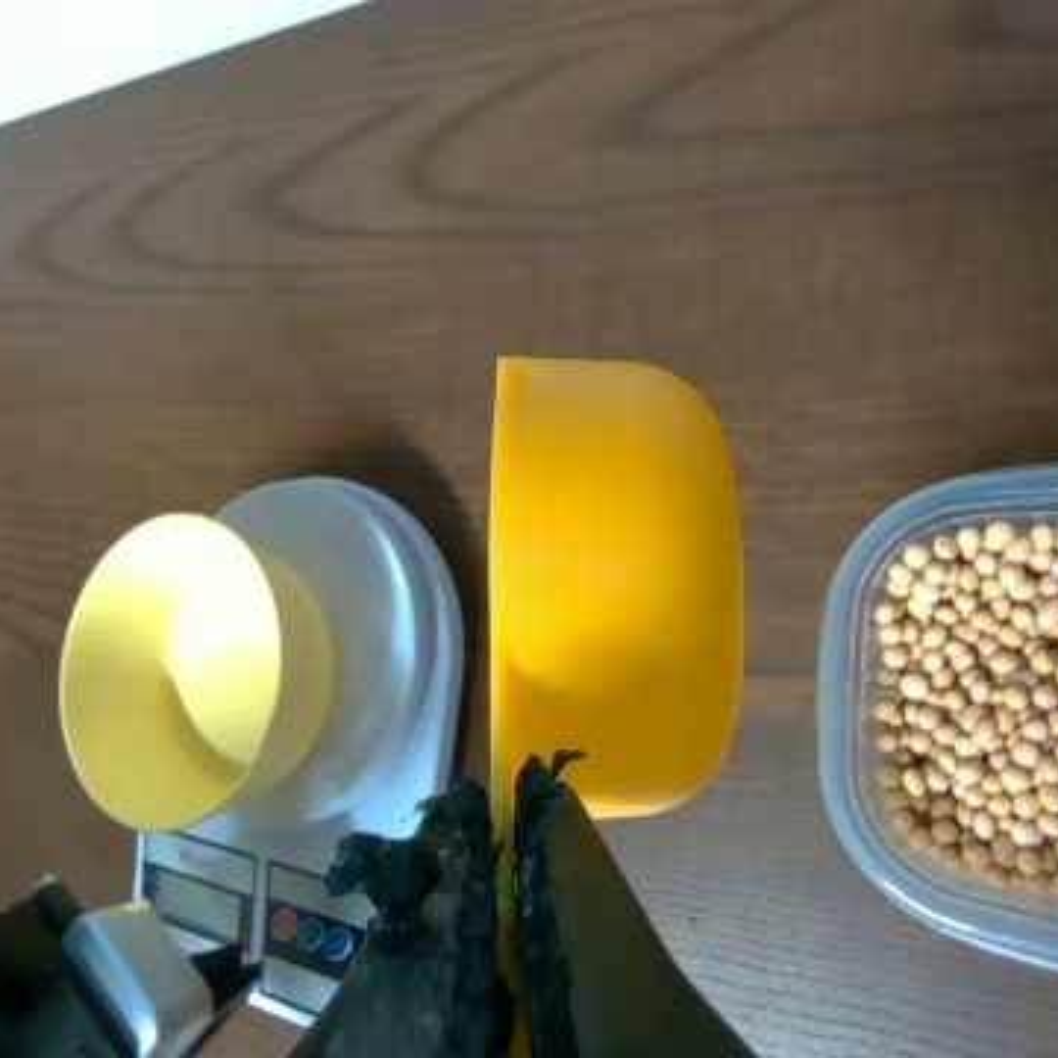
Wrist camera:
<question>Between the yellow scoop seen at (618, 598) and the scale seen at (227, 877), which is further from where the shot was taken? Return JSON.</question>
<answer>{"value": "scale"}</answer>
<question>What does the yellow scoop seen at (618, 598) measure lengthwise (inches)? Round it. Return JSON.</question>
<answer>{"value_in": 2}</answer>
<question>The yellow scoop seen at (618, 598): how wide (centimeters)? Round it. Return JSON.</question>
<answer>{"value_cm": 3}</answer>
